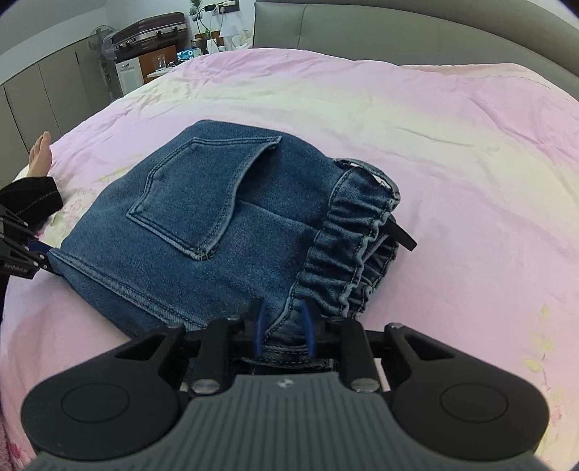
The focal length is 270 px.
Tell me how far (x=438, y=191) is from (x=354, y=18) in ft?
3.358

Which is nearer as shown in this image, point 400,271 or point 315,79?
point 400,271

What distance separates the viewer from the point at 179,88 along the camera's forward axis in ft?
2.147

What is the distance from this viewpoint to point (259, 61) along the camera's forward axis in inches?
27.73

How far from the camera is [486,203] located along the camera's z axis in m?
0.268

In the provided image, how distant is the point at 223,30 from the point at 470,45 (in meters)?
1.433

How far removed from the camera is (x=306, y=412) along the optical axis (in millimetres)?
50

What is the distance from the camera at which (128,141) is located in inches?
17.92

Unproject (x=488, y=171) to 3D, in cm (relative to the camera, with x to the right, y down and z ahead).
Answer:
(30.4, -10.7, 30.9)

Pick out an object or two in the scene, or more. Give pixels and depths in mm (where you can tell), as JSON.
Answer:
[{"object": "folded pants", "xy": [224, 232]}, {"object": "pink bed", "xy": [452, 145], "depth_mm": 358}]

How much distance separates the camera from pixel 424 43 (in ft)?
2.343

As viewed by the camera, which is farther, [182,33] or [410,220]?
[182,33]

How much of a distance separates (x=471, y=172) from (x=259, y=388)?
1.299ft

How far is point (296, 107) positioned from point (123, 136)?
14.47 inches

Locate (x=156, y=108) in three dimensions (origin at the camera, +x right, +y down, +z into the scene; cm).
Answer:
(-31.8, -33.8, 57.1)

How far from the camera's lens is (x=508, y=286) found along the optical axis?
0.634ft

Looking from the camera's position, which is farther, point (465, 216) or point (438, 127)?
point (438, 127)

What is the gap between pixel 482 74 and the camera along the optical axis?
0.545 metres
